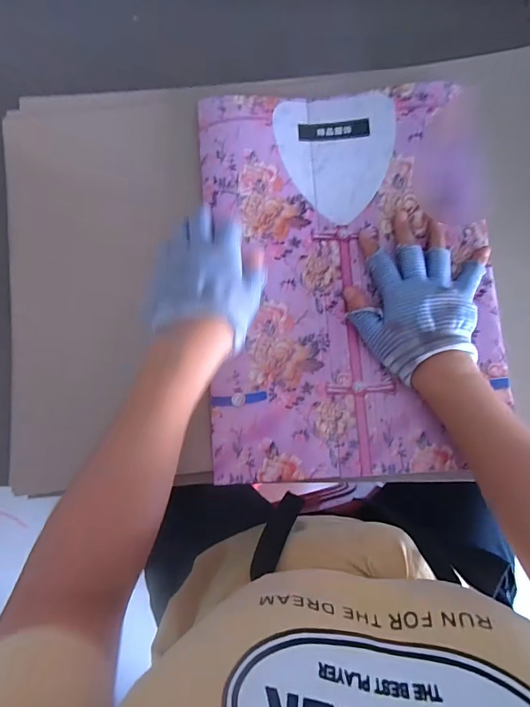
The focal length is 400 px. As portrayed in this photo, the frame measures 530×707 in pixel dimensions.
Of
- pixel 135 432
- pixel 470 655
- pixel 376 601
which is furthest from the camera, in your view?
pixel 135 432

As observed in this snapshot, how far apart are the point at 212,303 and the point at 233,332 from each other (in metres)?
0.027

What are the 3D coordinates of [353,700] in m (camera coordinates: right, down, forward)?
(0.042, 0.163, 0.187)

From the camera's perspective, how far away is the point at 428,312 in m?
0.355

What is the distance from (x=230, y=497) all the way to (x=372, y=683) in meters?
0.392

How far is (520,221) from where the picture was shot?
18.23 inches

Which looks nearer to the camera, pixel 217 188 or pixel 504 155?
pixel 217 188

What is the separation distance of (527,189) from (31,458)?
60.2 cm

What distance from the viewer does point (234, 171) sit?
15.85 inches

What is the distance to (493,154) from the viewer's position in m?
0.474

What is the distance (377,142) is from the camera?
0.417 meters

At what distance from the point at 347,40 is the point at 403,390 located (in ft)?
1.837

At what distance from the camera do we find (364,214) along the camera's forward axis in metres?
0.410

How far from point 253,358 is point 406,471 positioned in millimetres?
176

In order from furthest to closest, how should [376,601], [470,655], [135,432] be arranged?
[135,432], [376,601], [470,655]

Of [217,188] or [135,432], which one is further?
[217,188]

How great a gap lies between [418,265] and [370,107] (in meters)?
0.184

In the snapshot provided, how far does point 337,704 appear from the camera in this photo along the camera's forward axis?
0.609 feet

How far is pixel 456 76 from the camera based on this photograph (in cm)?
47.1

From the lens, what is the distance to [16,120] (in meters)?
0.435

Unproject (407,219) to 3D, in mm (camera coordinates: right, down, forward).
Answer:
(143, -134, 401)

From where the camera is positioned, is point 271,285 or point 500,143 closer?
point 271,285

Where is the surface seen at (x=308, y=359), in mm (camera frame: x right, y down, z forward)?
(42, 5, 383)
